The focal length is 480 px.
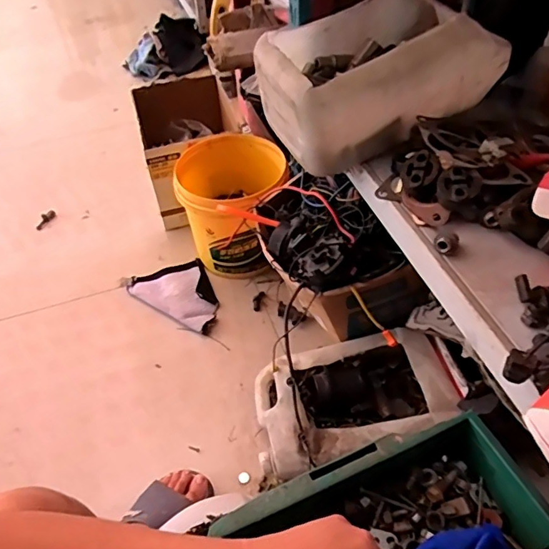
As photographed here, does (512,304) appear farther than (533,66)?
No

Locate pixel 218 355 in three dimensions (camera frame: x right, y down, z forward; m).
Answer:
(-0.124, 0.179, 1.054)

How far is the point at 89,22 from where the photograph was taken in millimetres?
2337

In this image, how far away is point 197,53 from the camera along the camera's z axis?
6.437ft

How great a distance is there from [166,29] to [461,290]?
182.7cm

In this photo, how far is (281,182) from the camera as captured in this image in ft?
3.378

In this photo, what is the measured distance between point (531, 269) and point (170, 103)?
3.640 feet

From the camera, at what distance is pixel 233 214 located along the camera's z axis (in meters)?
1.006

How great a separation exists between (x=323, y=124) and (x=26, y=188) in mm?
1258

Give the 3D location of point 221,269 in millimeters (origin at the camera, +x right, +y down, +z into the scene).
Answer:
(-130, -11, 1179)

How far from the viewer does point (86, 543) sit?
0.323 meters

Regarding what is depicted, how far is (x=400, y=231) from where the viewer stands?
25.63 inches

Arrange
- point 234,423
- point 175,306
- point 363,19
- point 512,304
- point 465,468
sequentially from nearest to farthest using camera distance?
1. point 512,304
2. point 465,468
3. point 363,19
4. point 234,423
5. point 175,306

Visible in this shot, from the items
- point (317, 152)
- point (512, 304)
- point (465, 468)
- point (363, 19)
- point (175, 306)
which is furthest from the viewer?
point (175, 306)

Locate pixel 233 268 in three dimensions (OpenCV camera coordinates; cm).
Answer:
(-10.0, -1.4, 116.8)

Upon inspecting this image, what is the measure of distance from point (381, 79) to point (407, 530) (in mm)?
577

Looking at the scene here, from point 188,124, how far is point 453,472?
1174mm

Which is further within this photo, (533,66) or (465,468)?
(533,66)

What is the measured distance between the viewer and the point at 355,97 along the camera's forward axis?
65.9 cm

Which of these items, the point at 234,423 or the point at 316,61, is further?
the point at 234,423

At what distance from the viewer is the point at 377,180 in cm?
72.5

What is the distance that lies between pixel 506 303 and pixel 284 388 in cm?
42.8

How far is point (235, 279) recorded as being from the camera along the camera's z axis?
1187mm
